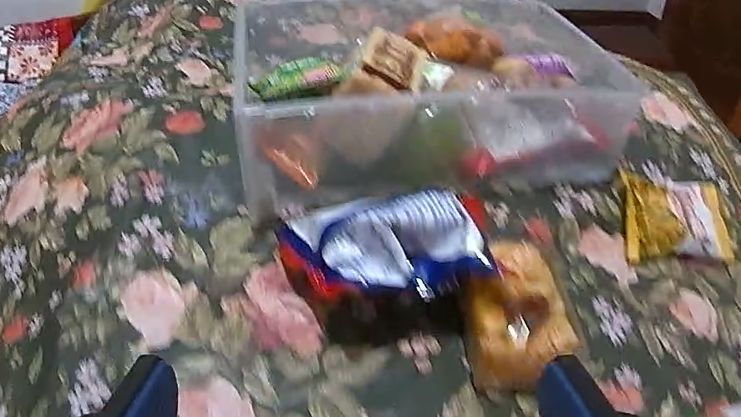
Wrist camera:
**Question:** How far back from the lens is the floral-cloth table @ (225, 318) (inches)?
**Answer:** 9.5 in or so.

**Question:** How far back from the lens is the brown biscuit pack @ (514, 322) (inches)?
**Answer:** 8.3 in or so.

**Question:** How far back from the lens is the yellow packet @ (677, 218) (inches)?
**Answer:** 11.1 in or so.

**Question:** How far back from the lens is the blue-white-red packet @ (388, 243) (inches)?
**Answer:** 8.8 in or so.

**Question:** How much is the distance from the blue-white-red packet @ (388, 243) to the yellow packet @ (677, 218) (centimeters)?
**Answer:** approx 19.8 cm

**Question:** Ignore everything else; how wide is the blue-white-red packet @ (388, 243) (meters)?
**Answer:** 0.043 m wide.

